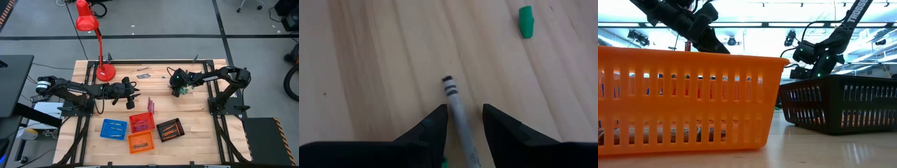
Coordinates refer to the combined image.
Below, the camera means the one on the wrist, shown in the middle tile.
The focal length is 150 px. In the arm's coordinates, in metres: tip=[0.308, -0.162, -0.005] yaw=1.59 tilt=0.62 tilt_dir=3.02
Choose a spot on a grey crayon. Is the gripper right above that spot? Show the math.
Grey crayon: at (455, 105)
Where the gripper would land: (465, 110)
Gap right in the image ≈ -0.007 m
Gap up in the image ≈ 0.003 m
Image right, in the arm's axes = (cos(yaw), sin(yaw)) = (cos(1.59), sin(1.59)) = (-0.019, 1.000)
Image up, in the arm's axes = (-sin(yaw), cos(yaw)) = (-1.000, -0.019)
Move = gap right × image right + gap up × image up = -0.007 × (-0.019, 1.000) + 0.003 × (-1.000, -0.019) = (-0.003, -0.007) m
Target = tip + move = (0.308, -0.162) + (-0.003, -0.007) = (0.305, -0.169) m
Length of the move = √((-0.003)² + (-0.007)²) = 0.008 m
Lined up (within 0.02 m)? 0.008 < 0.02, so yes
